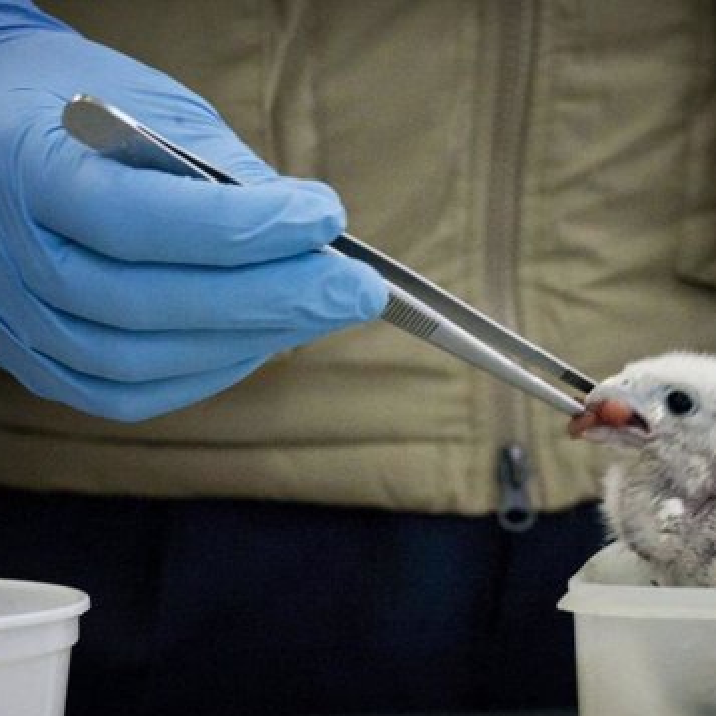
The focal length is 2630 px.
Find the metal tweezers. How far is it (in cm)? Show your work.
Pixel: (404, 283)
Endpoints: (71, 103), (588, 392)
Size in pixels = sqrt((588 - 71)^2 + (392 - 103)^2) = 592 px
Real size ≈ 16.8 cm
Depth = focal length * real size / size in pixels = 2630 * 16.8 / 592 = 74.6 cm
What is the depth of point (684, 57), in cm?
94.4
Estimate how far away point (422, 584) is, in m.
0.956
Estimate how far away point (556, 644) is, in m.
0.975
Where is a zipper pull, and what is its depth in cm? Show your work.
Pixel: (516, 490)
Endpoints: (514, 444), (518, 530)
Size in pixels = sqrt((518 - 514)^2 + (530 - 444)^2) = 86 px
Real size ≈ 3.1 cm
Depth = focal length * real size / size in pixels = 2630 * 3.1 / 86 = 94.8 cm
